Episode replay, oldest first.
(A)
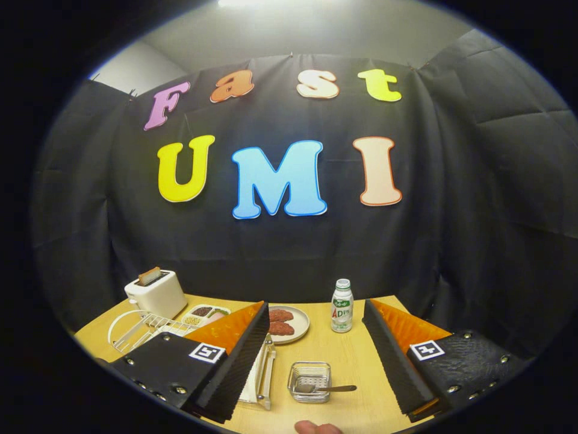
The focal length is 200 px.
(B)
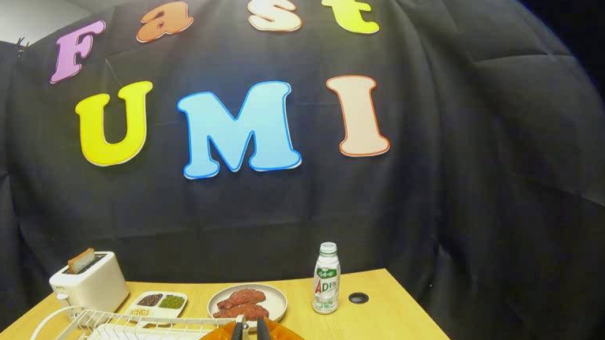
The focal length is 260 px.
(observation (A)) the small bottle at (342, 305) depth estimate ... 43.4 centimeters
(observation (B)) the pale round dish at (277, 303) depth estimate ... 55.5 centimeters
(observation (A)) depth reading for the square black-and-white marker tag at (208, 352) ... 6.3 centimeters
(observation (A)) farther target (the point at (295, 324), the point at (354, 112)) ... the point at (354, 112)
